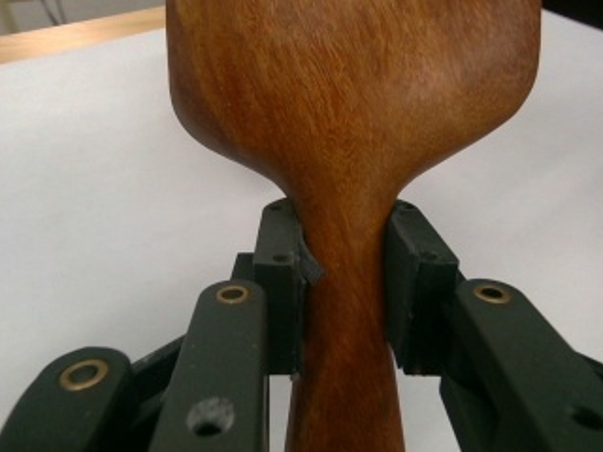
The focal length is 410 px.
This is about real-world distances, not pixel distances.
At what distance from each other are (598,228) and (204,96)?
0.257 m

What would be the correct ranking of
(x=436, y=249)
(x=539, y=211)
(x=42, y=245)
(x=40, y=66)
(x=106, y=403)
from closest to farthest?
(x=106, y=403)
(x=436, y=249)
(x=42, y=245)
(x=539, y=211)
(x=40, y=66)

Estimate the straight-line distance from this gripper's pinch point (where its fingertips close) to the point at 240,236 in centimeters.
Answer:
11.3

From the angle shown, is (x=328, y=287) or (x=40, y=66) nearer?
(x=328, y=287)

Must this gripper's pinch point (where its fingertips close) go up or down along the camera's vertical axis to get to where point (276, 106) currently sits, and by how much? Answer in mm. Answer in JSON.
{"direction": "up", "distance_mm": 27}

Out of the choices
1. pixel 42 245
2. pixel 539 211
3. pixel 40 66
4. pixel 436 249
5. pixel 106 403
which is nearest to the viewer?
pixel 106 403

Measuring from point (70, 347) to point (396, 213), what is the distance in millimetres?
150

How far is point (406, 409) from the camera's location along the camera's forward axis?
0.540ft

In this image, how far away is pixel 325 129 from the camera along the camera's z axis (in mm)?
87

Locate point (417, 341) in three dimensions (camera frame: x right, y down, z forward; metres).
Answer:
(0.022, 0.023, 0.080)

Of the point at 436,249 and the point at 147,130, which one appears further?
the point at 147,130

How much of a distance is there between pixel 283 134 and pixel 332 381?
2.10 inches

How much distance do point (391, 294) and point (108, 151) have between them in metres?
0.227

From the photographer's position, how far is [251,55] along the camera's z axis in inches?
3.30

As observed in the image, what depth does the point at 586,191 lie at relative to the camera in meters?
0.269

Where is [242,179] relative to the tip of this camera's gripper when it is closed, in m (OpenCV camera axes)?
(-0.044, -0.030, 0.135)

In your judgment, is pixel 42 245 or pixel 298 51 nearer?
pixel 298 51

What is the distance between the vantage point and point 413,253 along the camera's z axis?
0.077 meters

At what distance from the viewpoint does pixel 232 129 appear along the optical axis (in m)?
0.088

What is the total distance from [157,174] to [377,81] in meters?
0.189

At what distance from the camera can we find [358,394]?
8.7cm

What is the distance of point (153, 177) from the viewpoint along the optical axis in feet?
0.792

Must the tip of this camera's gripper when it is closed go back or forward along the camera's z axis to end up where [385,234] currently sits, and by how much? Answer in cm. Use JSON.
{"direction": "back", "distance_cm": 2.1}

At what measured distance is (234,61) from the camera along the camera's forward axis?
84mm

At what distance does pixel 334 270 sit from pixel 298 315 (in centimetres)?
1.5

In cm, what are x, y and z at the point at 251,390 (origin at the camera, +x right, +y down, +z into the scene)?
(-0.6, 2.1, 5.1)

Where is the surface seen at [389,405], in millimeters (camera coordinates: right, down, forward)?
(19, 39, 89)
